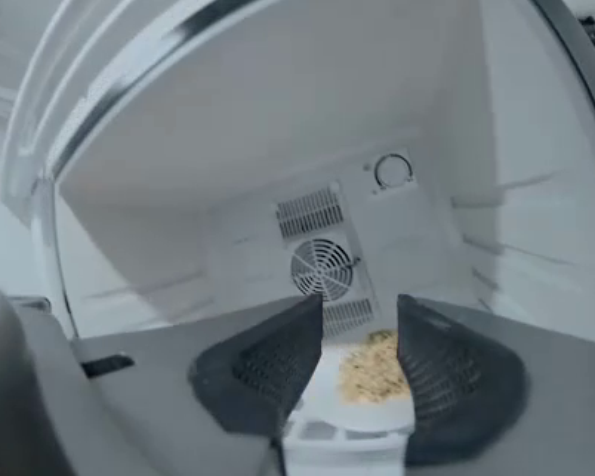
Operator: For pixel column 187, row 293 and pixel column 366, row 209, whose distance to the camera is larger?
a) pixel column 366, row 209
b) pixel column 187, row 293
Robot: b
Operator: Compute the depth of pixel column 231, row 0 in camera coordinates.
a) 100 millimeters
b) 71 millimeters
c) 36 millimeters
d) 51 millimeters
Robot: b
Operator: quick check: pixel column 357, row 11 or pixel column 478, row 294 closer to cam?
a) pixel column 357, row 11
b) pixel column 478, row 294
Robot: a
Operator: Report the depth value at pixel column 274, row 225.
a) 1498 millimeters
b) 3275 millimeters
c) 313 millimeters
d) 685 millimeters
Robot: c
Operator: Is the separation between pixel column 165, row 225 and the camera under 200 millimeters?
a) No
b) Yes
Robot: a
